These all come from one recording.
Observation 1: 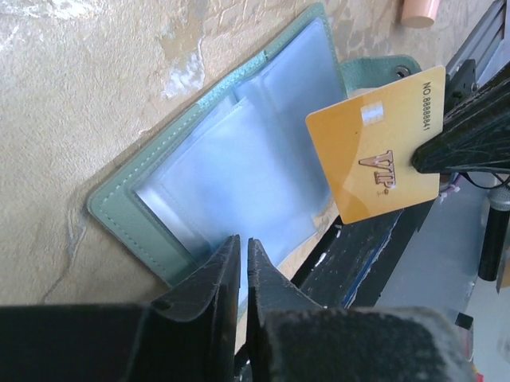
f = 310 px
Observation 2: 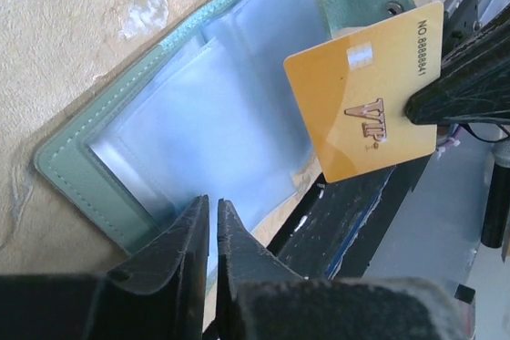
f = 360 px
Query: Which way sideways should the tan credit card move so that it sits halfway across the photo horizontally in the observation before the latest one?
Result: left
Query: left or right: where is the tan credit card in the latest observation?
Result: right
